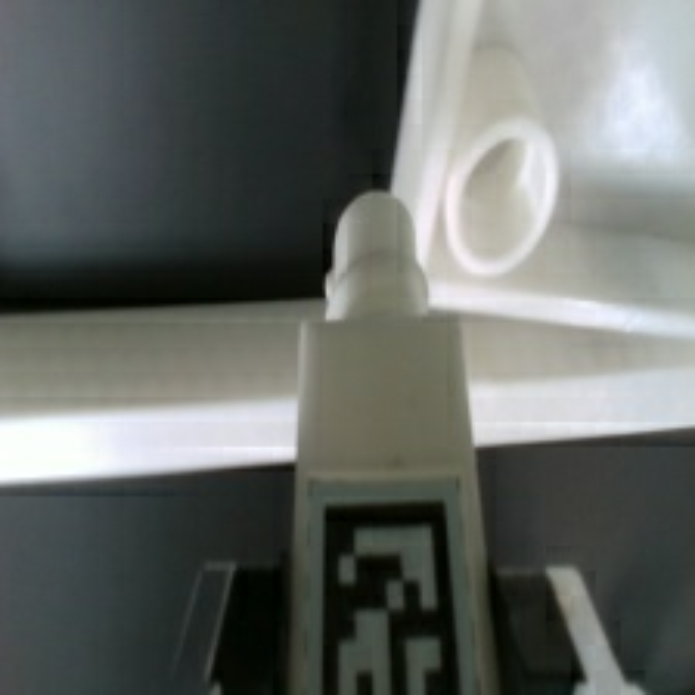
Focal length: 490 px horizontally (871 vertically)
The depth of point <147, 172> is 0.172 m.
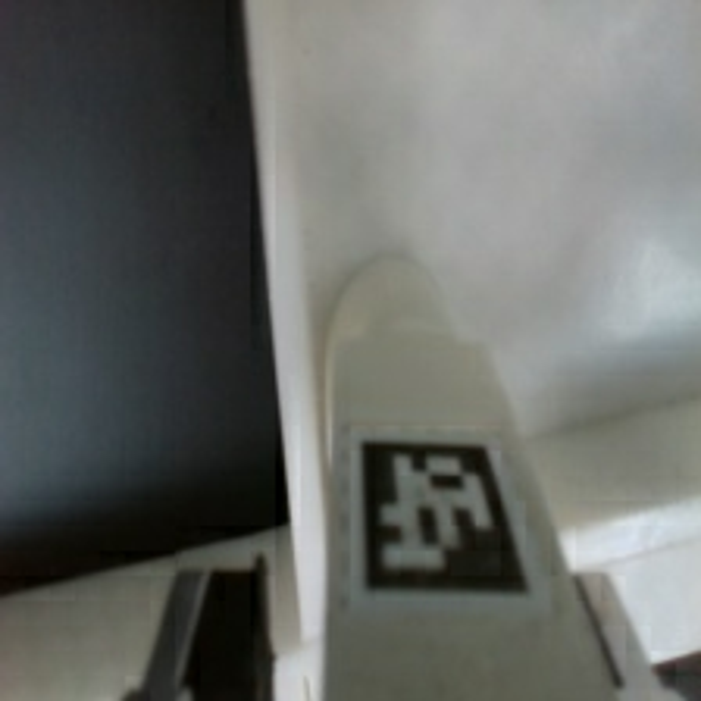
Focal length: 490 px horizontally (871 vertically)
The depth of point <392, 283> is 0.117 m.
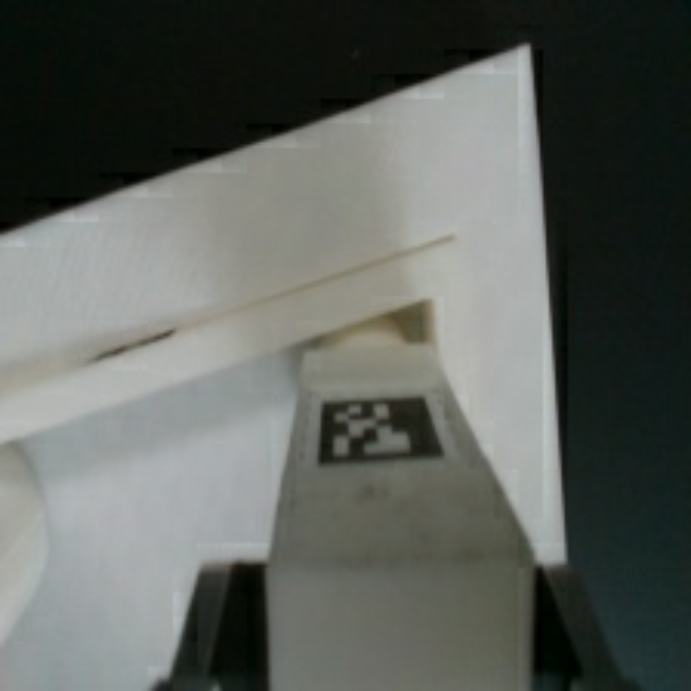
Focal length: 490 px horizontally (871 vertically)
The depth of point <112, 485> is 0.151 m.
